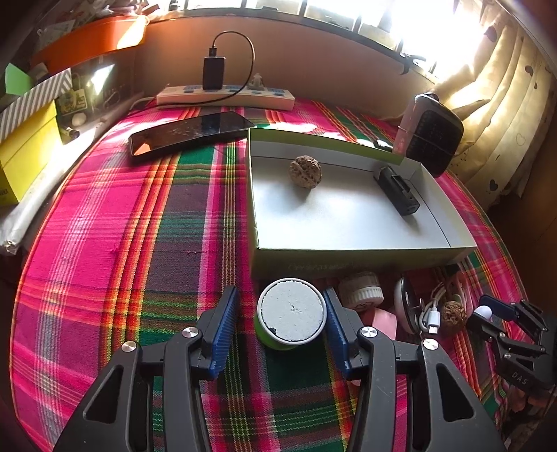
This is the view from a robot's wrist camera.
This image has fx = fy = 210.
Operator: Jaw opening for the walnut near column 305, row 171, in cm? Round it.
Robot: roughly 3 centimeters
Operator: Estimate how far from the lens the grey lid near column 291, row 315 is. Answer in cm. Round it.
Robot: 9 centimeters, roughly.
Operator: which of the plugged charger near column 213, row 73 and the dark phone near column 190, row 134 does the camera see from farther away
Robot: The plugged charger is more distant.
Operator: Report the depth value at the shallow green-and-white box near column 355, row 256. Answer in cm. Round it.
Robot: Maybe 12 centimeters.
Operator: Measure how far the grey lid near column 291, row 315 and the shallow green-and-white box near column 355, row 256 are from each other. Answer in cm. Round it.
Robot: Roughly 6 centimeters.
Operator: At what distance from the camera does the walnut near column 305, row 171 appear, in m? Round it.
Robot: 0.18 meters from the camera.
